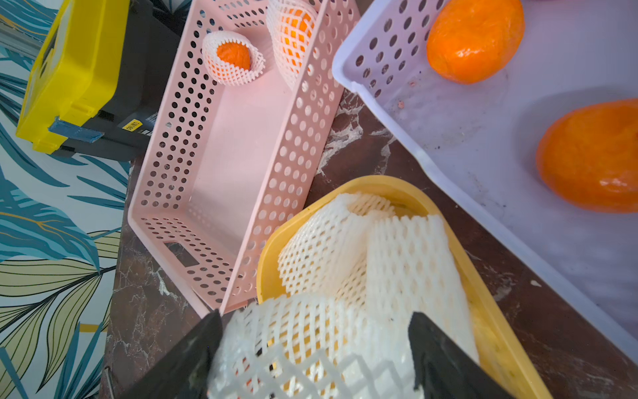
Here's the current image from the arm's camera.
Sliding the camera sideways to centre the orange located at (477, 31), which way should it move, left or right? right
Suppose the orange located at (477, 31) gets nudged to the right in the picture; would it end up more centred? no
